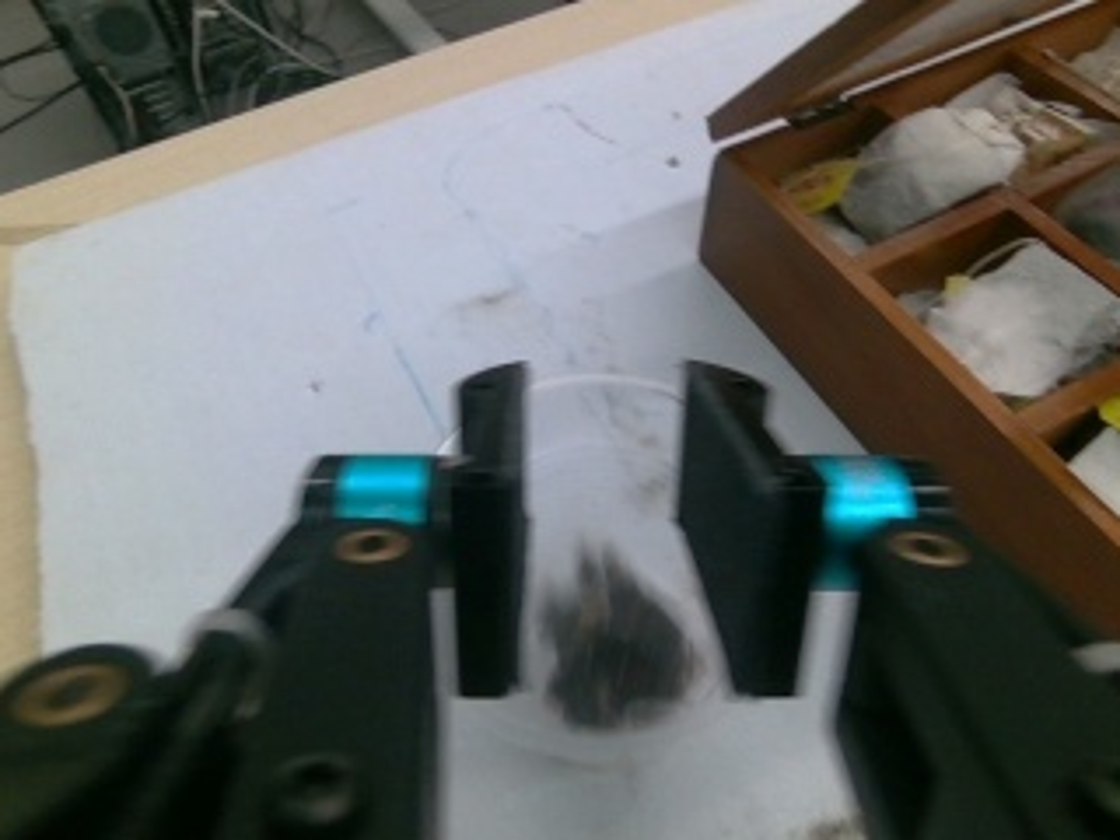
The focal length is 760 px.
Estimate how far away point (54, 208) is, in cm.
36.4
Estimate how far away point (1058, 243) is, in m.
0.23
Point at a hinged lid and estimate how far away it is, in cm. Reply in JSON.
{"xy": [810, 75], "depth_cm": 20.7}
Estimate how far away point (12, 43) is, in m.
1.67
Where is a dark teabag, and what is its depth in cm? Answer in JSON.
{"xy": [624, 673], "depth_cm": 20.2}
